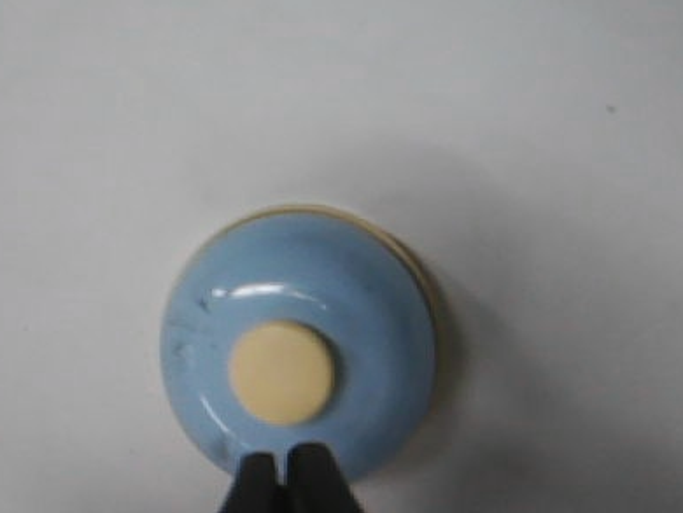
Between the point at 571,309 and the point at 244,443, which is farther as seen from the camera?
the point at 571,309

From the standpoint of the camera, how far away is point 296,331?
0.533 feet

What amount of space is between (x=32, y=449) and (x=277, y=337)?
83 millimetres

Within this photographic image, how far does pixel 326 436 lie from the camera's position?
6.77 inches

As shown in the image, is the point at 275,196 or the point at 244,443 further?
the point at 275,196

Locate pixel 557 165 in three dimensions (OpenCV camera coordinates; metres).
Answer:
(0.049, -0.021, 0.201)

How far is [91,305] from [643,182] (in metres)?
0.13

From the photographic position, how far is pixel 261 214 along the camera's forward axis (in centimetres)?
20.1

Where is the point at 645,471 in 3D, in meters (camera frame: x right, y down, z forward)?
(0.069, 0.049, 0.203)

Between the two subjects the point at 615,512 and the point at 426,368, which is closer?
the point at 426,368

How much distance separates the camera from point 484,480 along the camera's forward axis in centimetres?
20.4

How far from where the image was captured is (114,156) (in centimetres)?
20.3

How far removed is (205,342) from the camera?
0.557ft

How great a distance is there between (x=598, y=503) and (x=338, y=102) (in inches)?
4.34

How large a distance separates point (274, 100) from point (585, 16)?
0.07m

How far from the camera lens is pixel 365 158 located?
0.663 feet

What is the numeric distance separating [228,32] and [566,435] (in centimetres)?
12.2

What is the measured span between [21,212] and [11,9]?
0.05m

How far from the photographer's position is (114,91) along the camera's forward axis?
0.20m

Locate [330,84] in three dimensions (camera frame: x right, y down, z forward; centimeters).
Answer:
(-0.3, -4.0, 20.2)

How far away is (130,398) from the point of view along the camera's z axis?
0.671 feet
